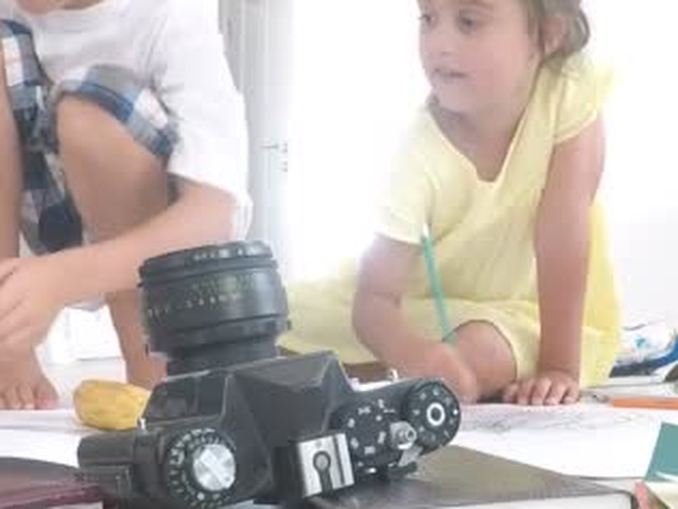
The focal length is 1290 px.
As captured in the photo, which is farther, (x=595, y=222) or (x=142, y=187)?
(x=595, y=222)

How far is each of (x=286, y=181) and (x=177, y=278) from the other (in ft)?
7.10

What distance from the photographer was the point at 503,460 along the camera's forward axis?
52cm

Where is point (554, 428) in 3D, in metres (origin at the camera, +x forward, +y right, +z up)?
(0.82, 0.14, -0.11)

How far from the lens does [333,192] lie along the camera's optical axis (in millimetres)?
2630

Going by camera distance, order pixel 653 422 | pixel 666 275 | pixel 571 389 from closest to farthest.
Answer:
pixel 653 422 → pixel 571 389 → pixel 666 275

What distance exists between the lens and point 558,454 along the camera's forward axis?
0.67m

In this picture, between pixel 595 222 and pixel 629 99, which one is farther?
pixel 629 99

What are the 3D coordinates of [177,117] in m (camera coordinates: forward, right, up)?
(1.19, -0.15, 0.12)

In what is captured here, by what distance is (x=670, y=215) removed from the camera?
2.50 meters

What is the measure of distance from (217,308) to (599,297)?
108 centimetres

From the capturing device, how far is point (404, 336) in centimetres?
127

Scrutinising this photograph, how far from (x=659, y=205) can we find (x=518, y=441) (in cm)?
185

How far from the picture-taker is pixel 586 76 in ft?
4.37

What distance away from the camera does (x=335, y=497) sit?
0.46 metres

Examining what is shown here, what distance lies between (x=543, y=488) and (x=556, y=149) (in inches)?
35.1

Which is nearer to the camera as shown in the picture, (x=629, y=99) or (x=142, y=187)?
(x=142, y=187)

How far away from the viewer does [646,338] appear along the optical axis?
5.97ft

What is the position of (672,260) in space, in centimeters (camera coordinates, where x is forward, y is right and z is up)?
(249, 65, -1)

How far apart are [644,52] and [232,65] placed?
2.66ft

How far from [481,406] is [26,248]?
53cm

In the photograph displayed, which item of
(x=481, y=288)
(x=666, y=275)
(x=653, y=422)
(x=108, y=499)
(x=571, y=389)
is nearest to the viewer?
(x=108, y=499)

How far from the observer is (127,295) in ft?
4.12
